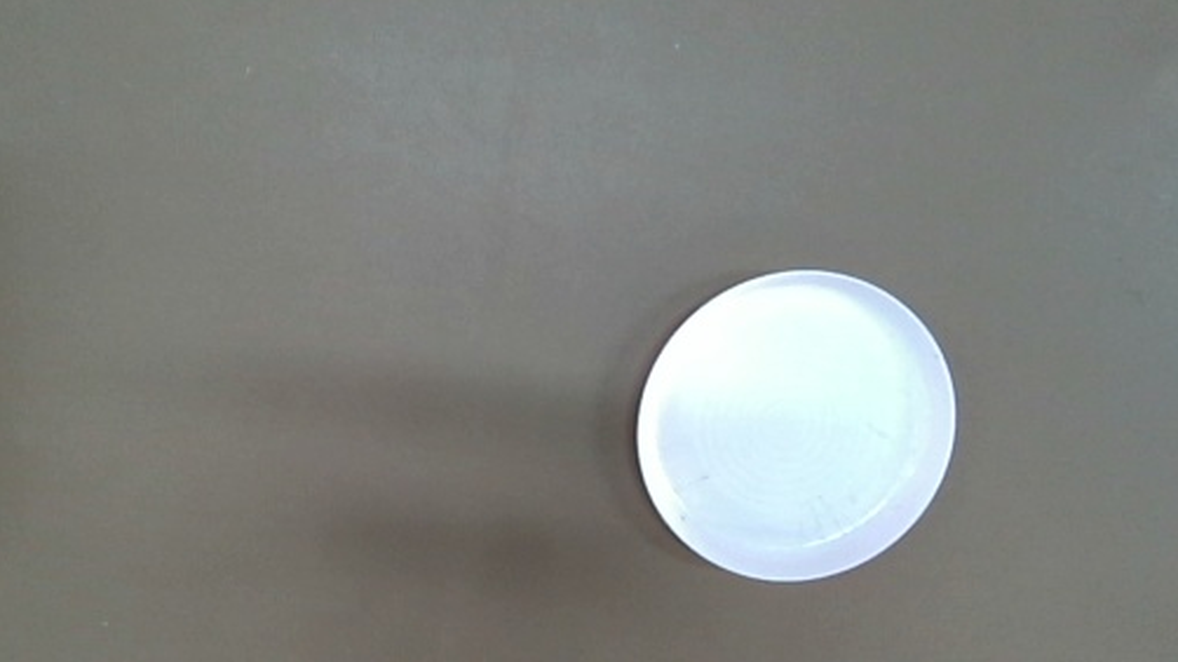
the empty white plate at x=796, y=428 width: 18.9 cm.
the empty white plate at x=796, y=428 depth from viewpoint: 54.3 cm.
